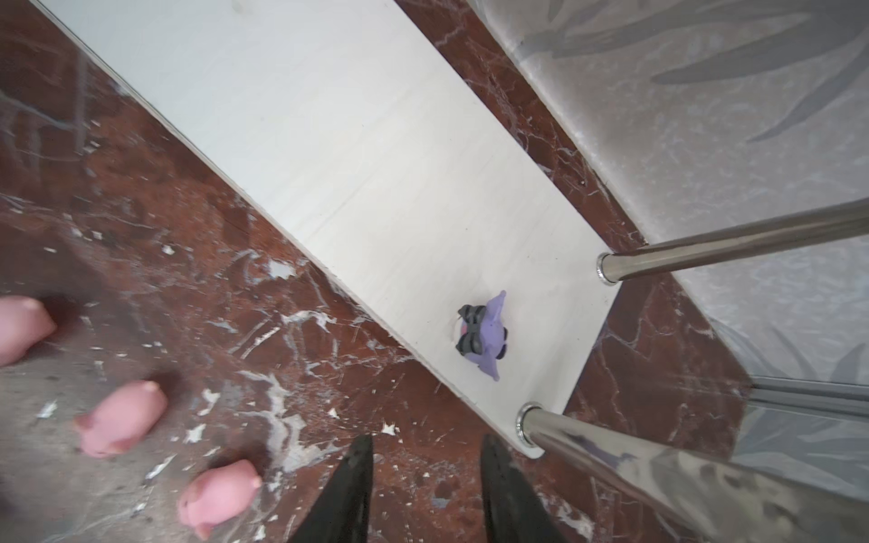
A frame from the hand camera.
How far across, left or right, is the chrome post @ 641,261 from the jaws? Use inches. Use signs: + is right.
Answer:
7.5
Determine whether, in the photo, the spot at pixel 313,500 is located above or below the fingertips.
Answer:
below
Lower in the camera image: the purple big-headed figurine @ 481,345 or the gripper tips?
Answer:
the gripper tips
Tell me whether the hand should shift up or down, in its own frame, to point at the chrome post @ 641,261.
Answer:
down
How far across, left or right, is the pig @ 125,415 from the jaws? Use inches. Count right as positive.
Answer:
-7.2
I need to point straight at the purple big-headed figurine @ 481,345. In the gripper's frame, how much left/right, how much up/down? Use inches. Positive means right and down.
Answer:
1.6, 1.9
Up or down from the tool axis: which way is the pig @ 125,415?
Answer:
down
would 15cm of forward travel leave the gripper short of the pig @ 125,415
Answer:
no
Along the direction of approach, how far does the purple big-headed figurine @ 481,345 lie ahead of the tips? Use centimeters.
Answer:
10.4
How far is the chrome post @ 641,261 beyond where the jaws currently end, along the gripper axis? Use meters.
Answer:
0.174
